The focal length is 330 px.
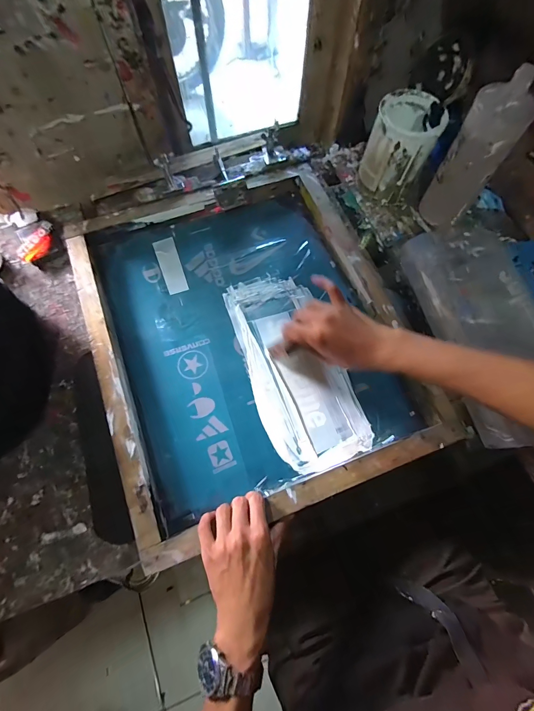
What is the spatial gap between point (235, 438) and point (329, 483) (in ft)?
0.47

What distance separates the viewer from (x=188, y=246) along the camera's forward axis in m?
0.58

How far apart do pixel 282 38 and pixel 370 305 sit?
6.056ft

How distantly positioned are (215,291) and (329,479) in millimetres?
344

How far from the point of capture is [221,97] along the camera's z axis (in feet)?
5.68

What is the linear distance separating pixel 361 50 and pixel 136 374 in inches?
29.45

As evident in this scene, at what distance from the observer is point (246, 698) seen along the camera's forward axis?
0.32 metres

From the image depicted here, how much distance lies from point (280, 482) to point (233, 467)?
69 millimetres

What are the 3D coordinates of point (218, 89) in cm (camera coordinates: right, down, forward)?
(-25.3, -137.5, 170.4)

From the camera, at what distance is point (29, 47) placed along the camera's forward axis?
46.1 cm

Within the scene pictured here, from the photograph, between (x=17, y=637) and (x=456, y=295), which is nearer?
(x=456, y=295)

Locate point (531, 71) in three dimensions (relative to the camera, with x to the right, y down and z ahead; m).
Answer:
(0.327, -0.351, 0.407)

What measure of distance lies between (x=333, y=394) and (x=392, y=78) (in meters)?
0.71

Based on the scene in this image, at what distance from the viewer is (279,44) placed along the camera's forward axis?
164.2 cm

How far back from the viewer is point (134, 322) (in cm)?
52.9

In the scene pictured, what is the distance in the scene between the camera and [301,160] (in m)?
0.61

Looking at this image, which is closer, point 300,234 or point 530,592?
point 300,234

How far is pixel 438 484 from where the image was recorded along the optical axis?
0.85 metres

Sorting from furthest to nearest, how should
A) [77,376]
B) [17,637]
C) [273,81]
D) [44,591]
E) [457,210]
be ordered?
1. [273,81]
2. [17,637]
3. [457,210]
4. [77,376]
5. [44,591]

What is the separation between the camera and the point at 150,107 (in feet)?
1.95

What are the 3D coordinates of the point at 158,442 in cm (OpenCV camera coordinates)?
(-15.6, 12.5, 47.5)

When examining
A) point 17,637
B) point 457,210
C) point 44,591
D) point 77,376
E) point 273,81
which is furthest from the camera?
point 273,81

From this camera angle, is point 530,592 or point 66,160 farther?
point 530,592
